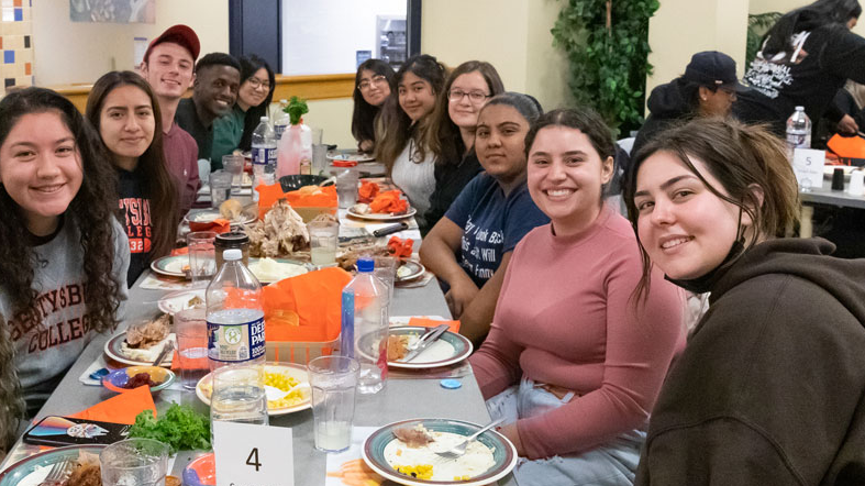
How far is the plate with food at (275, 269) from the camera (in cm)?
290.6
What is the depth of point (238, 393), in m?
1.654
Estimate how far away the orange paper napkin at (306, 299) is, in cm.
214.5
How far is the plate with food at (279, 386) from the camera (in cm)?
193.1
